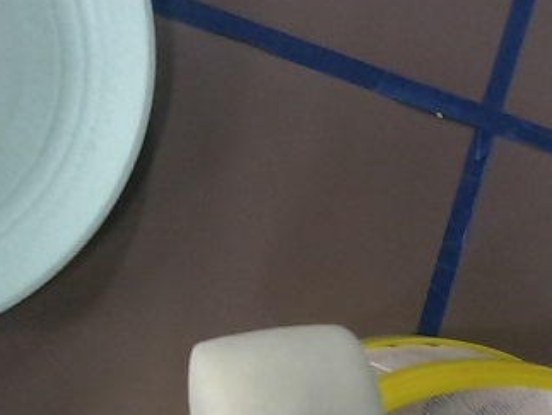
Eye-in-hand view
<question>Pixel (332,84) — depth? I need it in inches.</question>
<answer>12.5 in</answer>
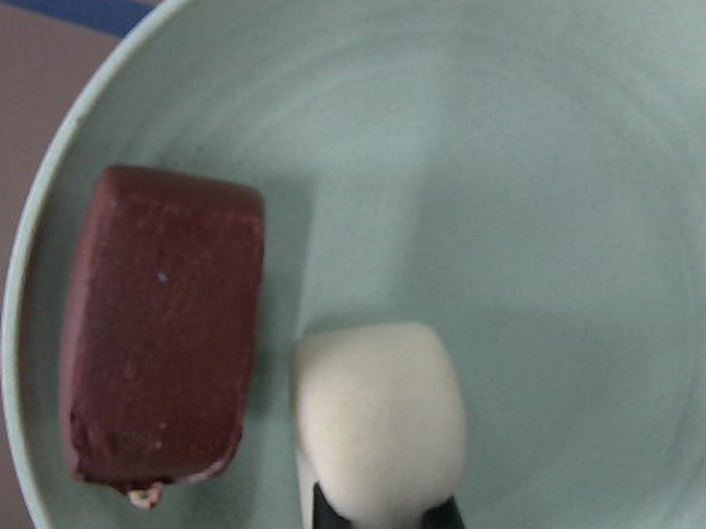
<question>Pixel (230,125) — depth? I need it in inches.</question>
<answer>6.5 in</answer>
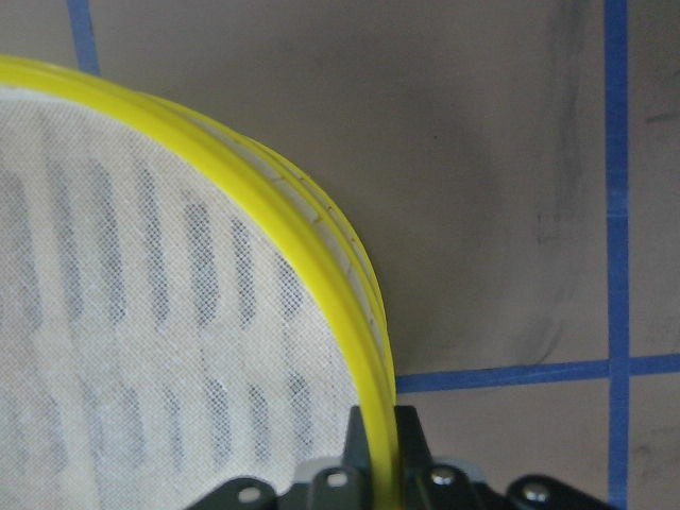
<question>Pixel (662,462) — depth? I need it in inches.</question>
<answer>10.0 in</answer>
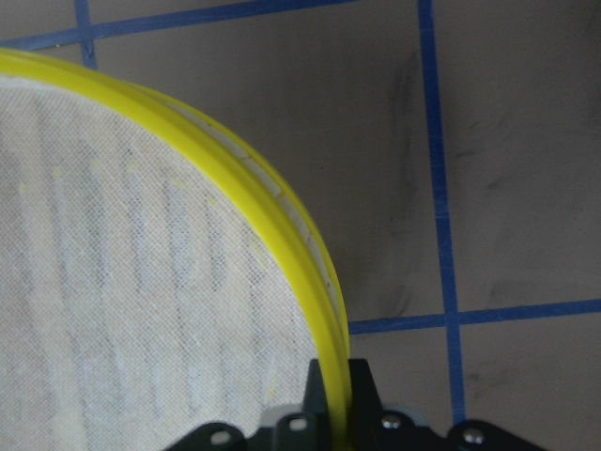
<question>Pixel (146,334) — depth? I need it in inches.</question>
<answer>6.3 in</answer>
